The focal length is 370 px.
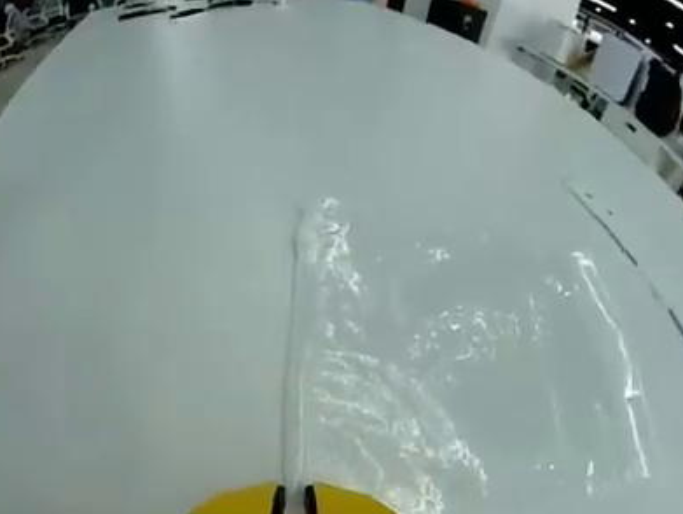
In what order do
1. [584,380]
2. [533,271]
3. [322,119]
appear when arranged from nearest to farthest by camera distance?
[584,380], [533,271], [322,119]

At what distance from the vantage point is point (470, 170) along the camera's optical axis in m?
0.300

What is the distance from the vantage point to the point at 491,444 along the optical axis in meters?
0.136

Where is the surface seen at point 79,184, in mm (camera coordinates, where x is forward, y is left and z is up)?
(205, 176, 57)

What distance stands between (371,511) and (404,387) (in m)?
0.070

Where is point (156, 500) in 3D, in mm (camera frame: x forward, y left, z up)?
(96, 63, -84)

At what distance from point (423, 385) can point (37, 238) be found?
228 millimetres

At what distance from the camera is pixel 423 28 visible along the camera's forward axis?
968 millimetres

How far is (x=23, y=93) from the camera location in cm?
33.3

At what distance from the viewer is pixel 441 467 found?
0.126 metres

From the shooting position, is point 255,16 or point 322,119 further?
point 255,16

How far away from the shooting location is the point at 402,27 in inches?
34.72

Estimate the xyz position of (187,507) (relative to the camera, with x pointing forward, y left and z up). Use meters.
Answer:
(0.097, 0.051, -0.086)

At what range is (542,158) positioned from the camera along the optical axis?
37.8 centimetres

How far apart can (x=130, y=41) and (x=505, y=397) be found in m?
0.737

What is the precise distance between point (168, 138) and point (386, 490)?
0.272 metres

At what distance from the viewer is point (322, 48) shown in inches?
20.38

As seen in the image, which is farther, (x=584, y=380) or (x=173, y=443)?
(x=584, y=380)

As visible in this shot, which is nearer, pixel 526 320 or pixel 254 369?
pixel 254 369

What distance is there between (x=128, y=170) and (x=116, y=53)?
1.346 feet

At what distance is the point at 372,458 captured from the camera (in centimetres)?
12.4

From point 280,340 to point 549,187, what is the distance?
0.309 metres

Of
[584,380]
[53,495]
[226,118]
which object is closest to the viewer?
[53,495]
